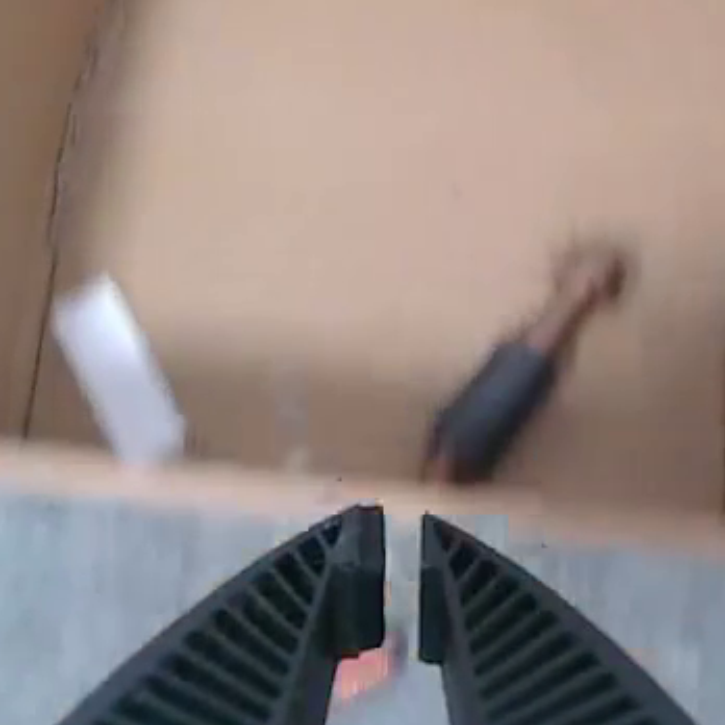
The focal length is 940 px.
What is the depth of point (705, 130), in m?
0.250
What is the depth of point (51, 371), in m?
0.251
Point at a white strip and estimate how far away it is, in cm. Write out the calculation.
Location: (121, 371)
Edges: (84, 394), (155, 358)
Apparent size = sqrt((155 - 84)^2 + (394 - 358)^2) = 80 px
Real size ≈ 2.1 cm
Depth = focal length * real size / apparent size = 940 * 2.1 / 80 = 24.7 cm
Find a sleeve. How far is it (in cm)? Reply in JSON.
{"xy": [515, 376], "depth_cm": 22.9}
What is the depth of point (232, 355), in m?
0.248
